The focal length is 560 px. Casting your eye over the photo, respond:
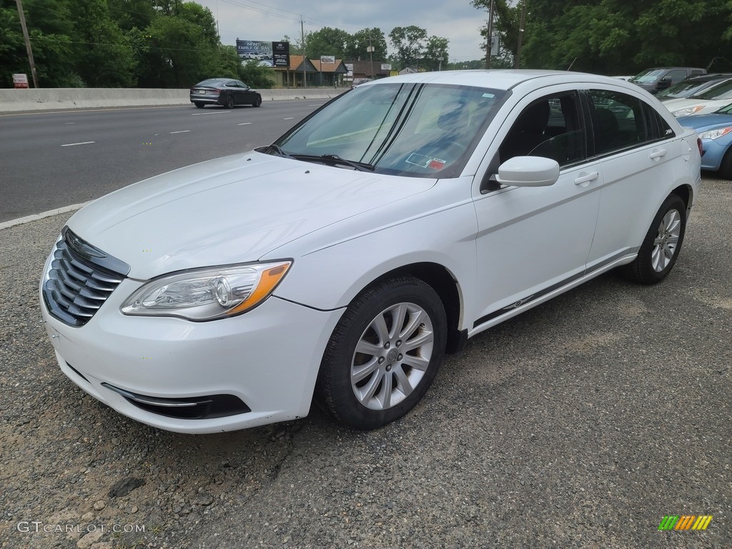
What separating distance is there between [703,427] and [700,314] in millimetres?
1517

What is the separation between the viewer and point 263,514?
7.01ft

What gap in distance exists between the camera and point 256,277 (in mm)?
2109

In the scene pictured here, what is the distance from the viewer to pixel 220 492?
225 centimetres

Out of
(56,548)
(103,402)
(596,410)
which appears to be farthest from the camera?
(596,410)

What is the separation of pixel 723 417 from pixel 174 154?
10.0 metres

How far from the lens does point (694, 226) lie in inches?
245

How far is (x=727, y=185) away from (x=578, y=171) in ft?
22.0

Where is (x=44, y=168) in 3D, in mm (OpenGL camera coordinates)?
(-5077, 1677, -8789)

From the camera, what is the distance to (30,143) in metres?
11.4

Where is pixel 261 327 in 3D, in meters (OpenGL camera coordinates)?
(-0.39, -0.20, -2.09)

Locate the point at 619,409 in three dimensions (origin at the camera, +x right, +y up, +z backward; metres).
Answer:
(1.29, -0.69, -2.83)

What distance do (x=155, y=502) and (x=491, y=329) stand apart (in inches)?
91.5

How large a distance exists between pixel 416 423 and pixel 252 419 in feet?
2.83

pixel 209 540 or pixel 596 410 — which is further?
pixel 596 410

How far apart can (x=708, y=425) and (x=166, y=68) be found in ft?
172

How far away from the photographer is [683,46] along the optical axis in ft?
102

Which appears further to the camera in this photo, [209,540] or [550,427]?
[550,427]

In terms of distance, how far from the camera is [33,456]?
242cm

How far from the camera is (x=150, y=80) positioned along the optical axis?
47.2m

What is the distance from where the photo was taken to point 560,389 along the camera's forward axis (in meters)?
3.00

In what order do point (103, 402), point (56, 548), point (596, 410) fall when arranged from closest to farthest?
point (56, 548)
point (103, 402)
point (596, 410)
